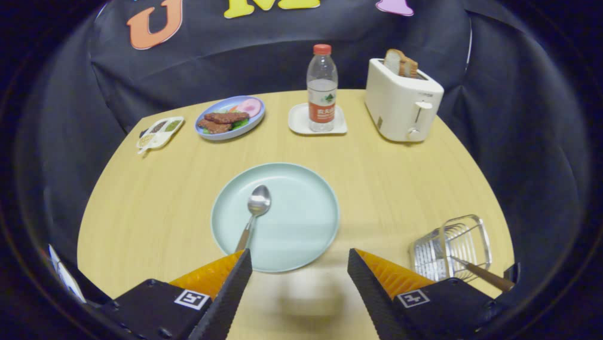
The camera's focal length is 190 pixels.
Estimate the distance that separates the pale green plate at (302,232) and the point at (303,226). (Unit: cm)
1.2 cm
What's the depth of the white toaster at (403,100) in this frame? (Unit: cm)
32.4 cm
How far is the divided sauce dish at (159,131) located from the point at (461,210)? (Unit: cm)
85.5 cm
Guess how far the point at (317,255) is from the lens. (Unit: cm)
24.7 cm
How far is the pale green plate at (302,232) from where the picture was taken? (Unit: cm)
29.2 cm
